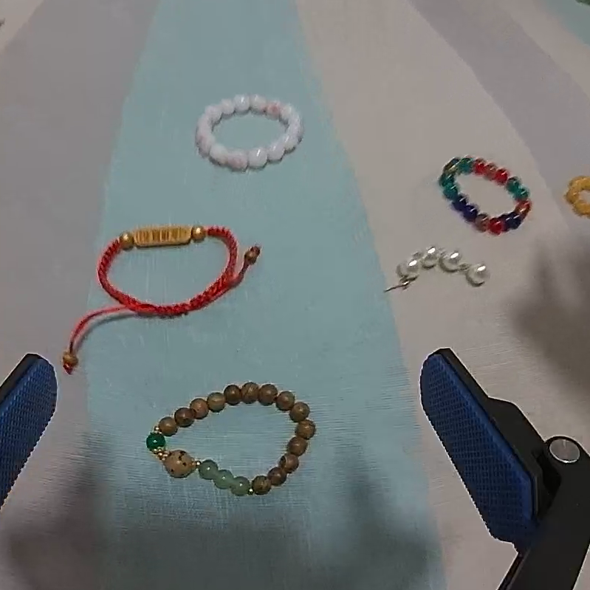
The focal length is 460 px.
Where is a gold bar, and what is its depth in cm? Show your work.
Position in the image: (172, 235)
Endpoints: (134, 237), (191, 234)
Size in pixels = sqrt((191 - 134)**2 + (237 - 234)**2) = 57 px
True size ~ 3.0 cm
Depth = focal length * true size / size in pixels = 460 * 3.0 / 57 = 24.2 cm
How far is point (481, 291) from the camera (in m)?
0.22
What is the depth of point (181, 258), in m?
0.23
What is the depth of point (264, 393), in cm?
18.7
